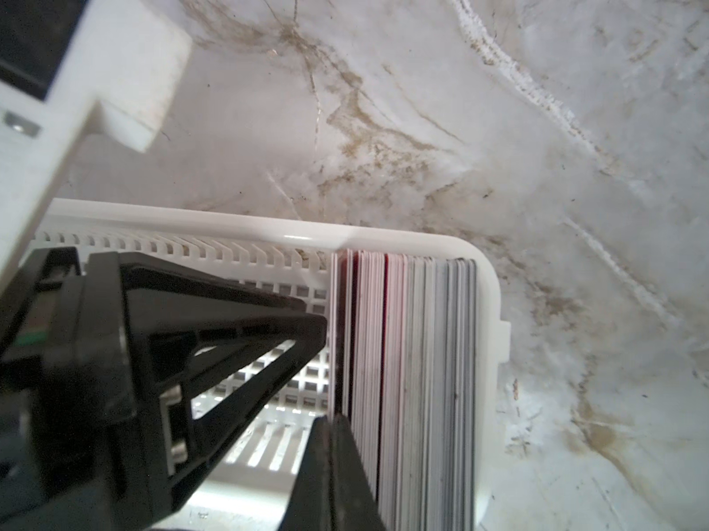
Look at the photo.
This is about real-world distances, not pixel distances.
<question>Can you estimate how far the spot at (330, 210) is from the spot at (214, 194)? No need to be exact. Write numbers in words.</question>
<answer>Three inches.</answer>
<question>Can you estimate how far the spot at (369, 463) is from the spot at (564, 211)? No need to be exact. Write numbers in words.</question>
<answer>Six inches.</answer>
<question>Can you estimate how far the spot at (617, 131) is from the spot at (99, 451)? No need to be exact. Write numbers in words.</question>
<answer>Nine inches.</answer>
<question>The spot at (99, 451) and the spot at (564, 211): which one is nearer to the camera?</question>
<answer>The spot at (99, 451).</answer>
<question>Quick one: depth of the spot at (330, 210)? No need to be exact. Write numbers in words.</question>
<answer>Six inches.</answer>
